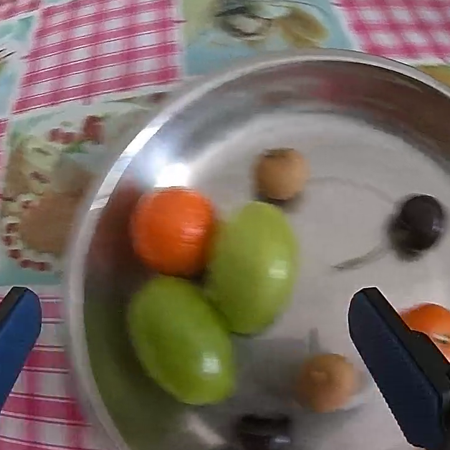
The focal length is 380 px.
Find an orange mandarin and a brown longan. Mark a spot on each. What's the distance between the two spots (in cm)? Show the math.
Orange mandarin: at (172, 232), depth ≈ 15.5 cm
Brown longan: at (325, 379), depth ≈ 12.9 cm
Difference in the image plane ≈ 8.2 cm
Depth difference = 15.5 - 12.9 = 2.6 cm
Straight-line distance = √(difference in the image plane² + depth difference²) = √(8.2² + 2.6²) = 8.6 cm
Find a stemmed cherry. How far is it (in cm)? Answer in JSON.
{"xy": [419, 223], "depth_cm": 15.3}
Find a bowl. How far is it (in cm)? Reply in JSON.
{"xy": [319, 80], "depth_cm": 19.2}
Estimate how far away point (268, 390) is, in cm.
15.0
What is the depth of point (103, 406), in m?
0.129
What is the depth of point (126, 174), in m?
0.179
